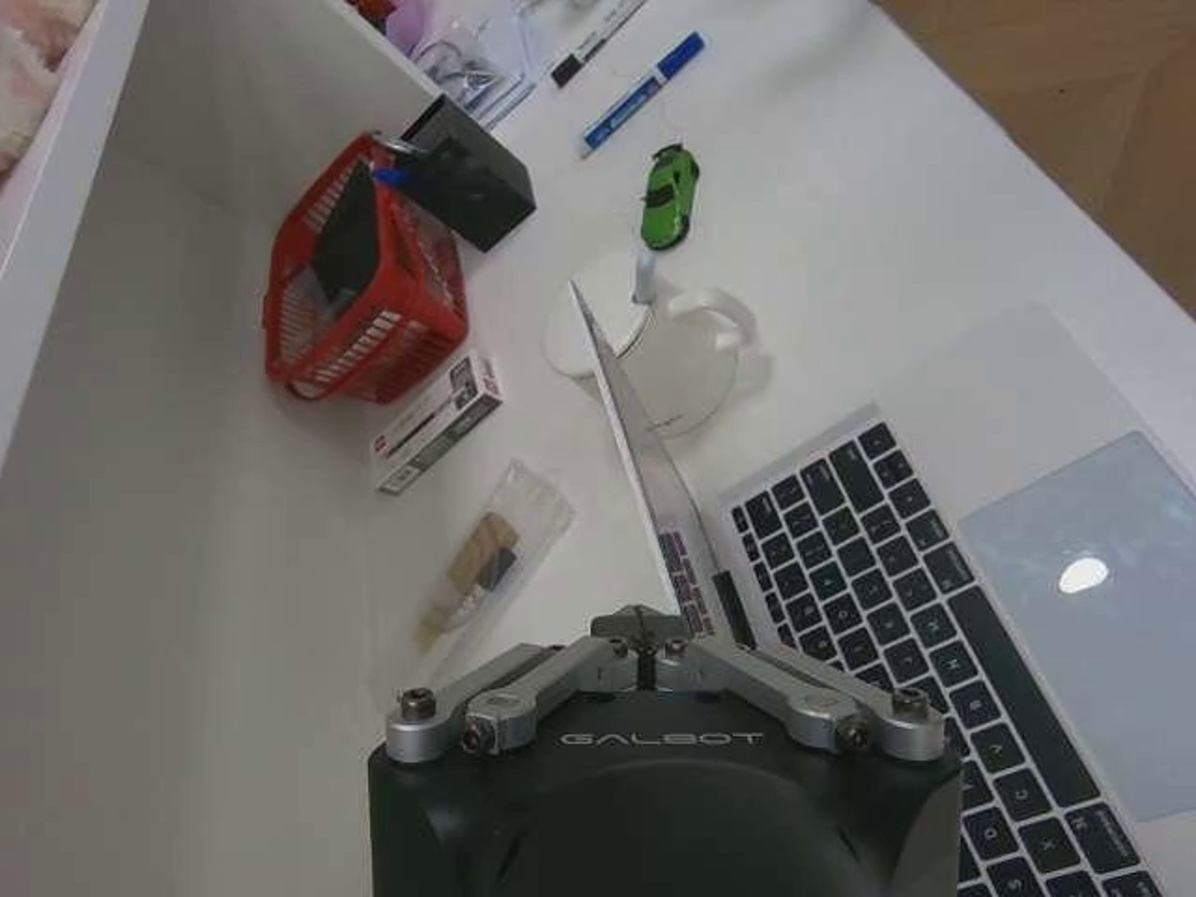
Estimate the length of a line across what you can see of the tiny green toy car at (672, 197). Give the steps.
True span ≈ 3.6 cm
Edges: (647, 193), (692, 201)
Span in the image = √((692 − 647)² + (201 − 193)²) = 46 px
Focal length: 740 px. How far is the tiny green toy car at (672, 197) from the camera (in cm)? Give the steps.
Depth = focal length × true span / span in the image = 740 × 3.6 / 46 = 57.9 cm
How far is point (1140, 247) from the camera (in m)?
1.053
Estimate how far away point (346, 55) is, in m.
0.679
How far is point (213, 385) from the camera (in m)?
0.633
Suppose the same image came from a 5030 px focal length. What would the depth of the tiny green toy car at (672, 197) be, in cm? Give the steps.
Depth = focal length × true span / span in the image = 5030 × 3.6 / 46 = 393.7 cm
